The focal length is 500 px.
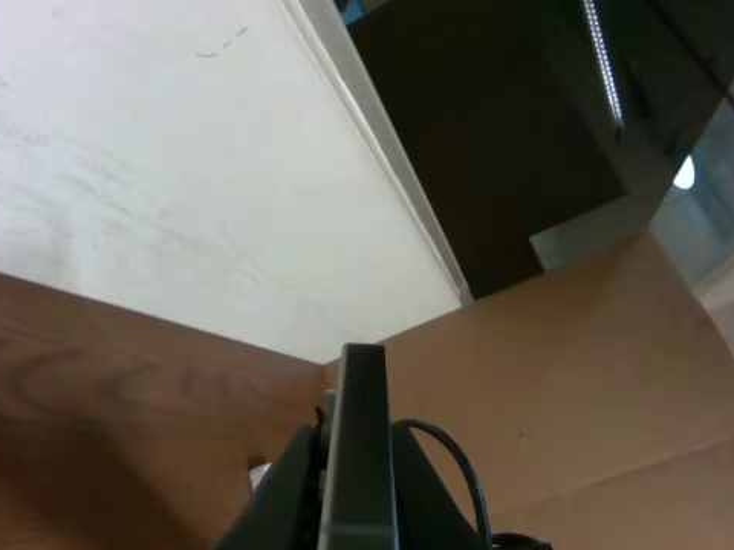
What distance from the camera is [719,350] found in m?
0.907

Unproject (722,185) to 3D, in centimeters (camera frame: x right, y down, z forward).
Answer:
(225.5, -56.8, 320.5)

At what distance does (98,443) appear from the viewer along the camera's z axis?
47.8 centimetres

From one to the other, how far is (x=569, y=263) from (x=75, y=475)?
95.0cm

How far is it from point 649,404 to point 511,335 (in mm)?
275

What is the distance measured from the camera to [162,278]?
56.4 centimetres

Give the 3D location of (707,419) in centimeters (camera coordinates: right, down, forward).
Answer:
(59.5, 25.3, 88.2)

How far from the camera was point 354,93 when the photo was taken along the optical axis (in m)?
0.404

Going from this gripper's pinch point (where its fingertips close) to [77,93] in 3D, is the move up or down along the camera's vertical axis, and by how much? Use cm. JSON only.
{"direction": "up", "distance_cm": 15.1}

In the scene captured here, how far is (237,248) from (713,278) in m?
2.978

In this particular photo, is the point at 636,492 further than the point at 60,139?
Yes

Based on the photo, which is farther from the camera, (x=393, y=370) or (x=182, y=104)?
(x=393, y=370)

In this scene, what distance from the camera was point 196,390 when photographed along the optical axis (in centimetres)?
67.1

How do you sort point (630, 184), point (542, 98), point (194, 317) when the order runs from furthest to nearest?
point (630, 184)
point (194, 317)
point (542, 98)

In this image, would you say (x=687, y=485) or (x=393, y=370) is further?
(x=393, y=370)

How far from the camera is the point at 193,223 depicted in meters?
0.487

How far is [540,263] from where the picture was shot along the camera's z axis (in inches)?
42.01

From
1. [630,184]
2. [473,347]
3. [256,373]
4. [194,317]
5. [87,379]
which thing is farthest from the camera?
[473,347]

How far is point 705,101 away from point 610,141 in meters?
0.153

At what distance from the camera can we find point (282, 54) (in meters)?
0.339

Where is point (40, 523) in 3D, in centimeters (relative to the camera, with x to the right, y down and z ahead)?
(-26.5, 20.2, 39.0)

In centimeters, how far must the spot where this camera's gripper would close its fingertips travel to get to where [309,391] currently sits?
99.2

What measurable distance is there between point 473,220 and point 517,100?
0.897 ft

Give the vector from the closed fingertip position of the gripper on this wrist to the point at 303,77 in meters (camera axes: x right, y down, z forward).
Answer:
(-0.043, -0.180, 0.269)

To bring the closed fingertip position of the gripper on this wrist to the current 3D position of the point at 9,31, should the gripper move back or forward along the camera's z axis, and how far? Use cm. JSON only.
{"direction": "forward", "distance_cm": 17.0}

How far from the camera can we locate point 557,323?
1027 mm

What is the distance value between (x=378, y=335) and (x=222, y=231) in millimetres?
649
